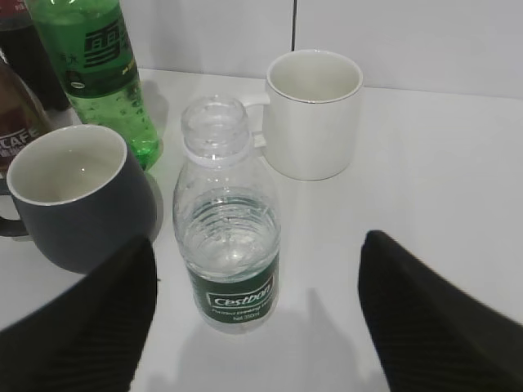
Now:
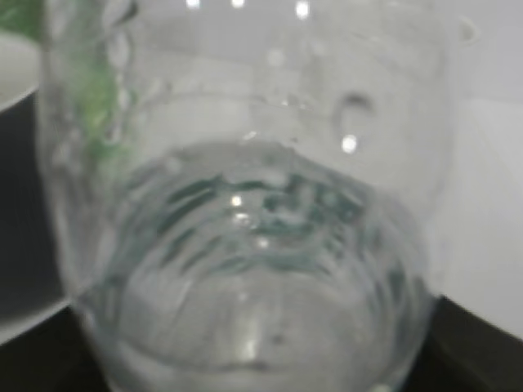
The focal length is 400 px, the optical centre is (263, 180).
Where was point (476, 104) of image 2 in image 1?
[396, 97]
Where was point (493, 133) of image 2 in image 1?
[400, 122]
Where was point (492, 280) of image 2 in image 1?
[361, 225]
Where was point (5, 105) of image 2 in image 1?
[115, 177]
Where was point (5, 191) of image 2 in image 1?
[119, 211]
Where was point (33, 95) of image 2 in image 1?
[123, 168]
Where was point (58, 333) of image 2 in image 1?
on the gripper
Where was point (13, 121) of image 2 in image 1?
[118, 183]
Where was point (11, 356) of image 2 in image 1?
on the gripper
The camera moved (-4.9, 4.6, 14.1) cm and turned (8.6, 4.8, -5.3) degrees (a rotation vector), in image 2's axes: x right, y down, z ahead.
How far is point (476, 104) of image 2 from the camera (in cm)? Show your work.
Match in image 1: (396, 97)
Lens distortion: small
Corrected for the turn = (396, 97) rotated by (-8.6, -4.8, 5.3) degrees = (362, 170)
Disparity in x = 362 - 476 = -114 px
Pixels from centre = 362 - 263 = 99 px
Depth = (focal length · move right - pixels from centre · move ahead) / disparity = (400 · (-4.9) - 99 · 14.1) / (-114) = (-1960 - 1395.9) / (-114) = -3355.9 / (-114) = 29.4 cm
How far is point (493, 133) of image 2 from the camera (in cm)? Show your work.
Match in image 1: (400, 122)
Lens distortion: small
Corrected for the turn = (400, 122) rotated by (-8.6, -4.8, 5.3) degrees = (364, 194)
Disparity in x = 364 - 493 = -129 px
Pixels from centre = 364 - 263 = 101 px
Depth = (focal length · move right - pixels from centre · move ahead) / disparity = (400 · (-4.9) - 101 · 14.1) / (-129) = (-1960 - 1424.1) / (-129) = -3384.1 / (-129) = 26.2 cm
